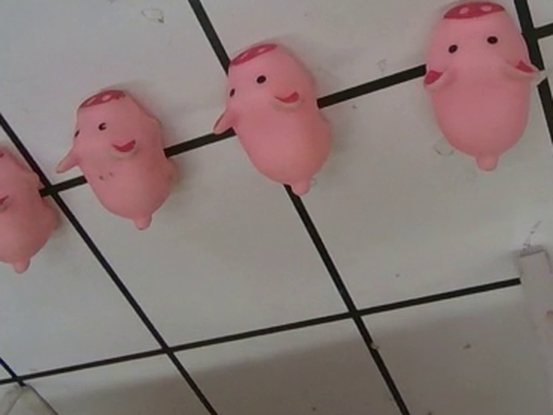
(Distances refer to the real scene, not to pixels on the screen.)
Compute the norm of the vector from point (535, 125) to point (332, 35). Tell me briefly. The distance of point (535, 125) from point (332, 35) is about 77 mm.
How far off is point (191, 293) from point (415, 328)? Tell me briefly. Point (415, 328) and point (191, 293) sit about 102 mm from each other.
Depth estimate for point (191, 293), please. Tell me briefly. Point (191, 293) sits 281 mm from the camera.
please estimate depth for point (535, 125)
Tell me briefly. The depth of point (535, 125) is 197 mm.
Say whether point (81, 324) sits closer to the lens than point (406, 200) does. nope
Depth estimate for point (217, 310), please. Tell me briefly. The image puts point (217, 310) at a depth of 284 mm.
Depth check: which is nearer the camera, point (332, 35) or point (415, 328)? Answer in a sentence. In the comparison between point (332, 35) and point (415, 328), the closer to the camera is point (332, 35).
